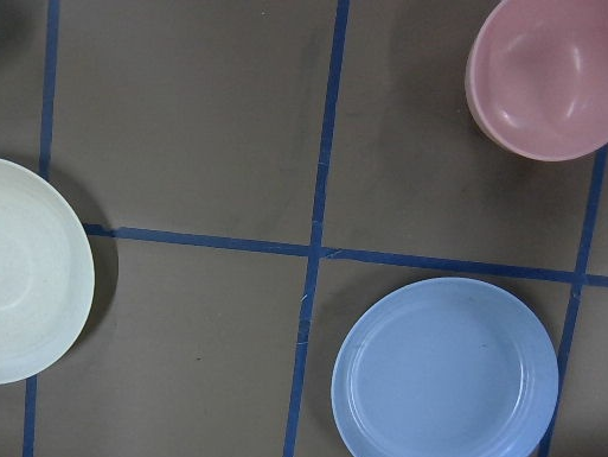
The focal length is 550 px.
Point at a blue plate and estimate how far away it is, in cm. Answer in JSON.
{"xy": [447, 373], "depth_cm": 50.9}
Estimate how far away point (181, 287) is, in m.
0.50
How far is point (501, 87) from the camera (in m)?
0.47
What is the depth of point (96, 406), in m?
0.52
